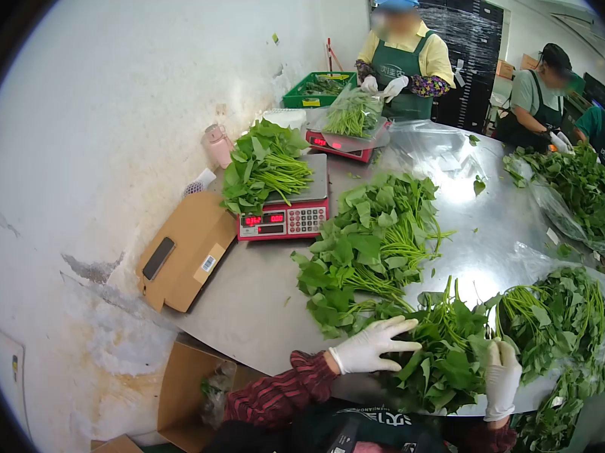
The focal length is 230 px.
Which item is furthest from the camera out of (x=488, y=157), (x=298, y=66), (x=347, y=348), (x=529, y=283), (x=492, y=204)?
(x=298, y=66)

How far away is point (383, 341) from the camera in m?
0.335

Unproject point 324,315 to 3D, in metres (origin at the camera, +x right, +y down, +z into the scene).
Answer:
(0.053, 0.223, 0.553)

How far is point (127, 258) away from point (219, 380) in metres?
0.935

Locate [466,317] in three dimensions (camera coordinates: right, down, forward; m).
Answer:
(0.337, 0.186, 0.364)

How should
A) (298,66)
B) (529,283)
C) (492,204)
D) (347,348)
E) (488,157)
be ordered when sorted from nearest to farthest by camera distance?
(347,348) < (529,283) < (492,204) < (488,157) < (298,66)

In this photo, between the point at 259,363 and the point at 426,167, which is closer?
the point at 259,363

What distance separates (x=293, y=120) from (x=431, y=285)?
1.055 m

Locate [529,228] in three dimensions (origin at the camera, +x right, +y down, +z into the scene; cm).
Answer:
(89.8, -1.0, 59.2)

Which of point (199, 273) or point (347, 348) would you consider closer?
point (347, 348)

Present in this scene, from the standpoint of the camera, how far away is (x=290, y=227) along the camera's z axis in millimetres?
718

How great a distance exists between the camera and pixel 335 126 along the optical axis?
0.881m

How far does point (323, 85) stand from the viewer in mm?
1664

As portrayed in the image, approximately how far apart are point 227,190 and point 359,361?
587 mm

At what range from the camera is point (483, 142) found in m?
0.896

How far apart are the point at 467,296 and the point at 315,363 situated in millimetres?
506

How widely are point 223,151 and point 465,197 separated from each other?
107.1cm

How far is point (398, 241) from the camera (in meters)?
0.596

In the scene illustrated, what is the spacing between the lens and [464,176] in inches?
31.85

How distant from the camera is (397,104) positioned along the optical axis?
3.590 feet

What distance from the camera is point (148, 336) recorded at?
81.3cm

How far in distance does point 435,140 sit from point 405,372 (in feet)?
3.390
